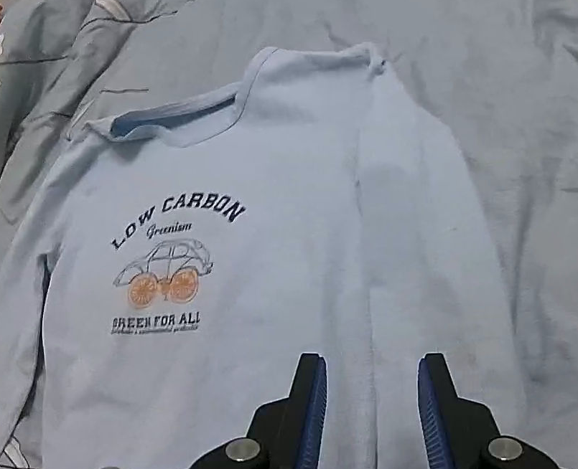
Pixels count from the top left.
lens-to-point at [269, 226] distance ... 28 centimetres
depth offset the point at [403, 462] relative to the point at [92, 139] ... -24 centimetres
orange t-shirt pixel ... not found
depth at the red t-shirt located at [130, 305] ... no red t-shirt in view
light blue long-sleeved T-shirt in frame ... yes
